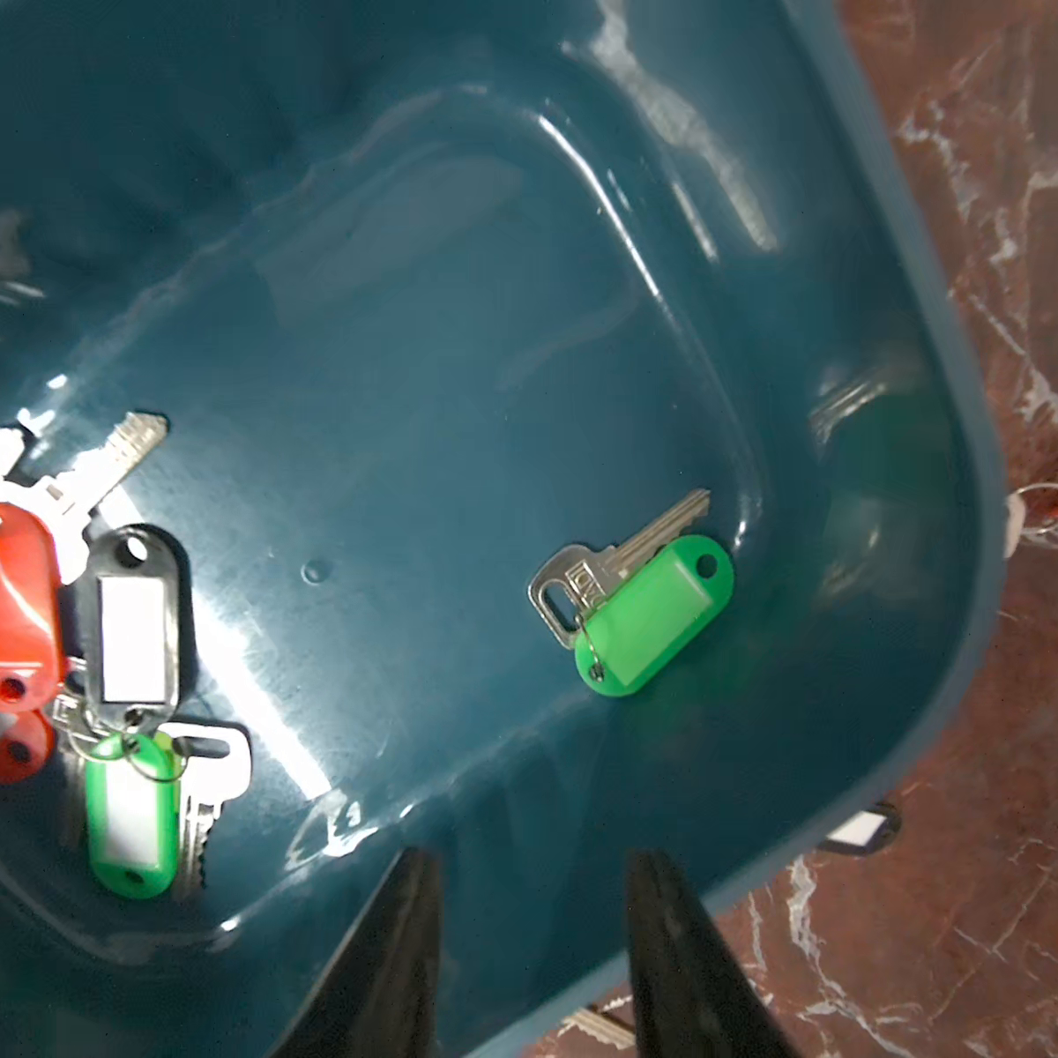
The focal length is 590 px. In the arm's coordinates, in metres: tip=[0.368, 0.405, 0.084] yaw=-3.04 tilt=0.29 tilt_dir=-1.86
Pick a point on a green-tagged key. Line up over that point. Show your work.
Green-tagged key: at (130, 802)
Where the gripper would land: (506, 681)
Offset right in the picture ≈ -0.099 m
Offset up in the picture ≈ -0.026 m
Picture right, in the arm's axes = (cos(yaw), sin(yaw)) = (cos(-3.04), sin(-3.04)) = (-0.995, -0.101)
Picture up, in the arm's axes = (-sin(yaw), cos(yaw)) = (0.101, -0.995)
Move = offset right × picture right + offset up × picture up = -0.099 × (-0.995, -0.101) + (-0.026) × (0.101, -0.995) = (0.096, 0.036) m
Goal = tip + move = (0.368, 0.405) + (0.096, 0.036) = (0.464, 0.441) m
Distance to move = √(0.096² + 0.036²) = 0.103 m
Lined up before moving (within 0.02 m)? 0.103 ≥ 0.02, so no
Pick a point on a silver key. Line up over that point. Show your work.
Silver key: at (582, 570)
Where the gripper would land: (506, 681)
Offset right in the picture ≈ 0.019 m
Offset up in the picture ≈ 0.029 m
Picture right, in the arm's axes = (cos(yaw), sin(yaw)) = (cos(-3.04), sin(-3.04)) = (-0.995, -0.101)
Picture up, in the arm's axes = (-sin(yaw), cos(yaw)) = (0.101, -0.995)
Move = offset right × picture right + offset up × picture up = 0.019 × (-0.995, -0.101) + 0.029 × (0.101, -0.995) = (-0.016, -0.031) m
Goal = tip + move = (0.368, 0.405) + (-0.016, -0.031) = (0.352, 0.374) m
Distance to move = √((-0.016)² + (-0.031)²) = 0.035 m
Lined up before moving (within 0.02 m)? 0.035 ≥ 0.02, so no
